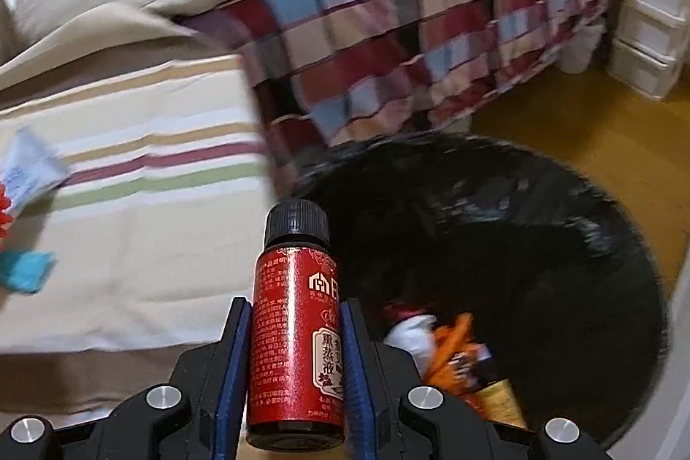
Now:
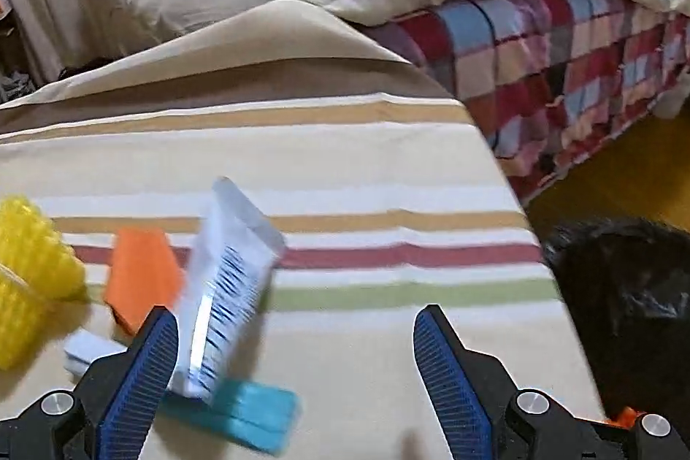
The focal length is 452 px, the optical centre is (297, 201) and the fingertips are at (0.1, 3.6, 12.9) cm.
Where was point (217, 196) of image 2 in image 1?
[18, 138]
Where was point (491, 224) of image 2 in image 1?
[219, 133]
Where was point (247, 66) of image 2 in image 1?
[78, 60]
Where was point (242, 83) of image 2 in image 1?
[76, 73]
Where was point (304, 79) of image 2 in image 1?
[119, 61]
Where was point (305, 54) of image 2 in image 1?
[116, 43]
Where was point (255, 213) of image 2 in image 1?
[52, 151]
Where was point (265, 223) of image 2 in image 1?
[58, 158]
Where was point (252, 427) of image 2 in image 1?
[21, 278]
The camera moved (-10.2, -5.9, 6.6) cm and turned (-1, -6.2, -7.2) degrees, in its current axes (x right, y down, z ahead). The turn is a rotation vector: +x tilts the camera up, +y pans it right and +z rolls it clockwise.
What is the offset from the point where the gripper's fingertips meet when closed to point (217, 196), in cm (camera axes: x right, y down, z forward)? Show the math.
Match in image 1: (18, 138)
Lens distortion: too large to triangulate
Depth by eye ≈ 17.8 cm
Right of the camera = (x - centre x) * depth / focal length = (217 - 297) * 17.8 / 452 = -3.2 cm
Down from the camera = (y - centre y) * depth / focal length = (196 - 201) * 17.8 / 452 = -0.2 cm
Offset = (right, down, depth) - fingertips = (-3.2, -0.2, 17.8) - (0.1, 3.6, 12.9) = (-3.3, -3.8, 4.9) cm
Between the fingers? no
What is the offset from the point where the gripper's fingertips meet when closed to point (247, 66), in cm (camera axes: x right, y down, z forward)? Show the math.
Match in image 1: (78, 60)
Lens distortion: too large to triangulate
Depth by eye ≈ 29.7 cm
Right of the camera ≈ -3.4 cm
Down from the camera ≈ -9.2 cm
Offset = (right, down, depth) - fingertips = (-3.4, -9.2, 29.7) - (0.1, 3.6, 12.9) = (-3.5, -12.8, 16.8) cm
Between the fingers? no
